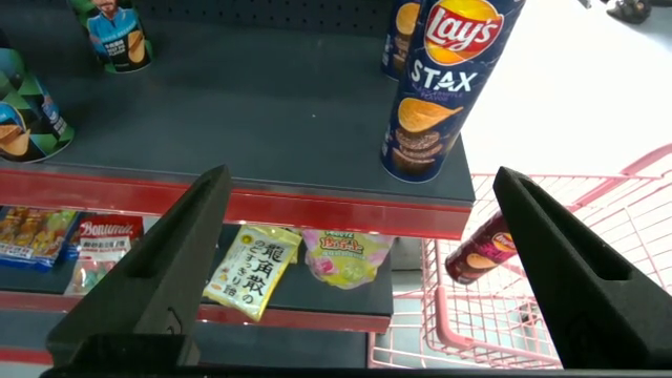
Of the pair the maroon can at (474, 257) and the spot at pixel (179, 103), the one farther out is the maroon can at (474, 257).
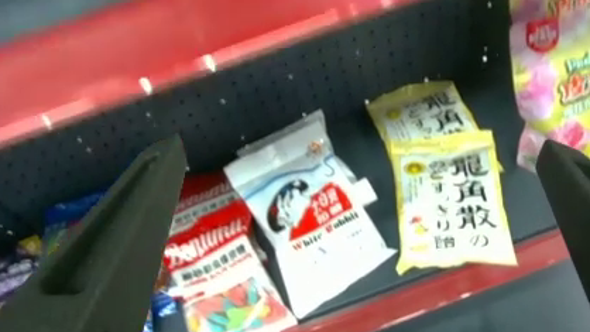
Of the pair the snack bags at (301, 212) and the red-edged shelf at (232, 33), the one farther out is the snack bags.
